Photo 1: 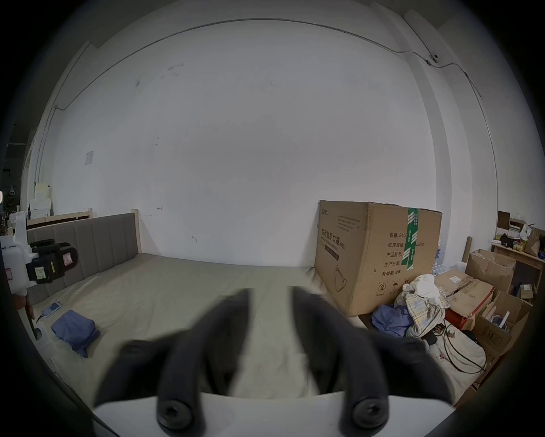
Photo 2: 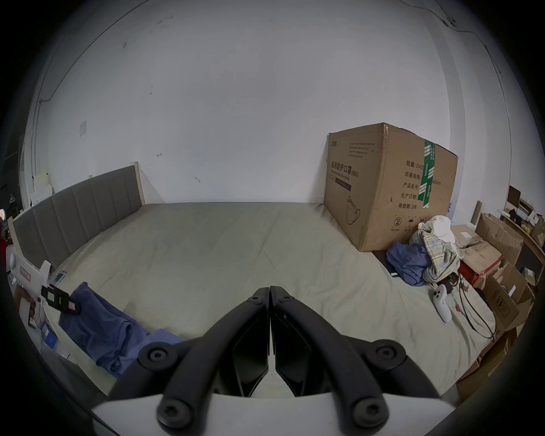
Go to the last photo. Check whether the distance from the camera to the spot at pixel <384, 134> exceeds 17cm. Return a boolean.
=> True
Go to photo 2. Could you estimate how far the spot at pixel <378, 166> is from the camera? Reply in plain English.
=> From the look of it, the spot at pixel <378, 166> is 46.2cm from the camera.
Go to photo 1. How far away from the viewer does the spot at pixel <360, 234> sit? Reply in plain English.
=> Seen from the camera, the spot at pixel <360, 234> lies at a depth of 57.0cm.
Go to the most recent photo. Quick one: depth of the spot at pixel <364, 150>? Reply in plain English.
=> The image puts the spot at pixel <364, 150> at a depth of 54.4cm.
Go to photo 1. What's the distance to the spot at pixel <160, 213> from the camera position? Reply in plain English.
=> The distance between the lens and the spot at pixel <160, 213> is 111.9cm.
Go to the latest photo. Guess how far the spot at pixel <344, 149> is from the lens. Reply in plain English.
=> The range from the camera to the spot at pixel <344, 149> is 74.1cm.
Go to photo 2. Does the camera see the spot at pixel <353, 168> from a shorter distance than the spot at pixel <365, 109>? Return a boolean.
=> True
